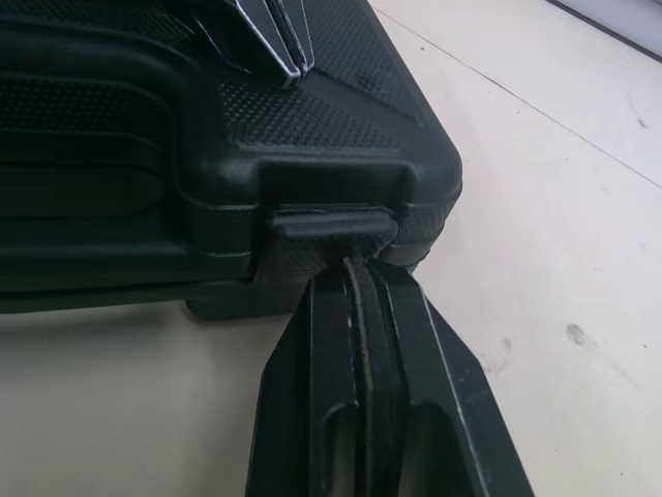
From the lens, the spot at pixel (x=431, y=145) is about 9.3 centimetres away.
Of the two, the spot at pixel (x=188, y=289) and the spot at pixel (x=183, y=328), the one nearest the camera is the spot at pixel (x=188, y=289).
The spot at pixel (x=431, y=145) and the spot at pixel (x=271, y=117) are 3.8 centimetres apart.
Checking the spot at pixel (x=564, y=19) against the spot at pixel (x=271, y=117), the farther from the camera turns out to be the spot at pixel (x=564, y=19).
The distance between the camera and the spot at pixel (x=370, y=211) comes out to 8.8 centimetres.
